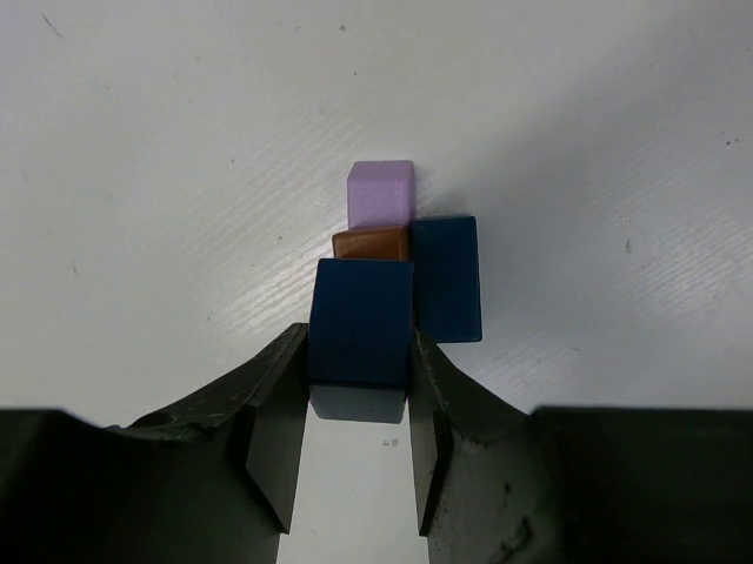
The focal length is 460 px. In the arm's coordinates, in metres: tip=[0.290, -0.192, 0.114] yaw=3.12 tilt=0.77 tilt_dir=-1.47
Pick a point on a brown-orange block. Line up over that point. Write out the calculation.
Brown-orange block: pixel (380, 243)
Where the gripper would land: (357, 338)
Gap right in the image ≈ 0.001 m
Gap up in the image ≈ 0.029 m
Image right, in the arm's axes = (cos(yaw), sin(yaw)) = (cos(3.12), sin(3.12)) = (-1.000, 0.022)
Image up, in the arm's axes = (-sin(yaw), cos(yaw)) = (-0.022, -1.000)
Move = gap right · image right + gap up · image up = 0.001 · (-1.000, 0.022) + 0.029 · (-0.022, -1.000) = (-0.002, -0.029) m
Goal = tip + move = (0.290, -0.192) + (-0.002, -0.029) = (0.288, -0.221) m
Length of the move = √((-0.002)² + (-0.029)²) = 0.029 m
Lined up before the move (within 0.02 m)? 0.029 ≥ 0.02, so no
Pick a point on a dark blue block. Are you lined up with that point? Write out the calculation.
Dark blue block: pixel (445, 241)
Where the gripper would land: (357, 338)
Gap right in the image ≈ 0.028 m
Gap up in the image ≈ 0.030 m
Image right, in the arm's axes = (cos(yaw), sin(yaw)) = (cos(3.12), sin(3.12)) = (-1.000, 0.022)
Image up, in the arm's axes = (-sin(yaw), cos(yaw)) = (-0.022, -1.000)
Move = gap right · image right + gap up · image up = 0.028 · (-1.000, 0.022) + 0.030 · (-0.022, -1.000) = (-0.029, -0.029) m
Goal = tip + move = (0.290, -0.192) + (-0.029, -0.029) = (0.261, -0.221) m
Length of the move = √((-0.029)² + (-0.029)²) = 0.041 m
Lined up (within 0.02 m)? 0.041 ≥ 0.02, so no
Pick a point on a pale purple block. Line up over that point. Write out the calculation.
Pale purple block: pixel (380, 185)
Where the gripper would land: (357, 338)
Gap right in the image ≈ -0.002 m
Gap up in the image ≈ 0.055 m
Image right, in the arm's axes = (cos(yaw), sin(yaw)) = (cos(3.12), sin(3.12)) = (-1.000, 0.022)
Image up, in the arm's axes = (-sin(yaw), cos(yaw)) = (-0.022, -1.000)
Move = gap right · image right + gap up · image up = -0.002 · (-1.000, 0.022) + 0.055 · (-0.022, -1.000) = (0.001, -0.055) m
Goal = tip + move = (0.290, -0.192) + (0.001, -0.055) = (0.291, -0.247) m
Length of the move = √(0.001² + (-0.055)²) = 0.055 m
Lined up before the move (within 0.02 m)? 0.055 ≥ 0.02, so no
